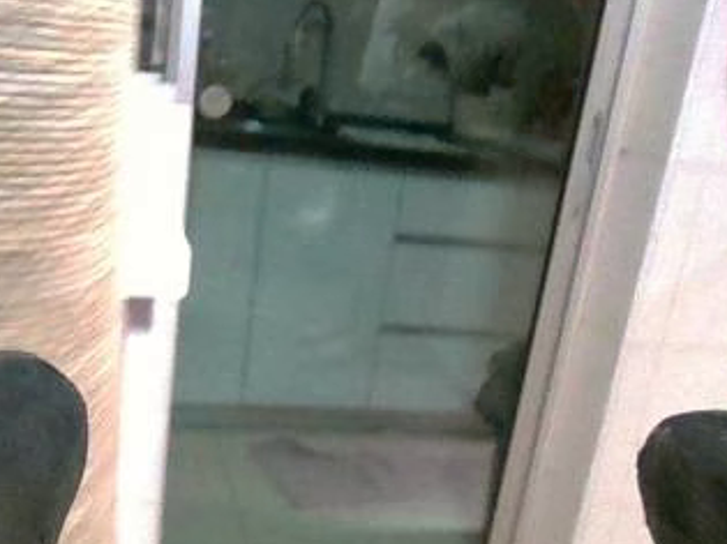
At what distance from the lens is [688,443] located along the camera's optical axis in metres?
0.097

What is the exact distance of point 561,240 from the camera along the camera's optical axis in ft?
4.489

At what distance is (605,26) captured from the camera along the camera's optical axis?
4.211 feet

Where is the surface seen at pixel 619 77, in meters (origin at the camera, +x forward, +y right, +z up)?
(1.289, 0.333, 0.250)

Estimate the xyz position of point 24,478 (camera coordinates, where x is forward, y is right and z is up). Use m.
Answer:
(0.082, -0.031, -0.019)

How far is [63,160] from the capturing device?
13.0cm

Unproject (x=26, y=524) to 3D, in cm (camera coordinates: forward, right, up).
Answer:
(8.2, -3.1, -2.3)

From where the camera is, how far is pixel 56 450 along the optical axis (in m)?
0.091

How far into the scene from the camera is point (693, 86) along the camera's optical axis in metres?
1.218

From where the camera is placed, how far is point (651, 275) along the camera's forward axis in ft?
4.178

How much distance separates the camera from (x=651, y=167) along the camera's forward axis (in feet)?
4.112

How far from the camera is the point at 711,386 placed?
1.361m
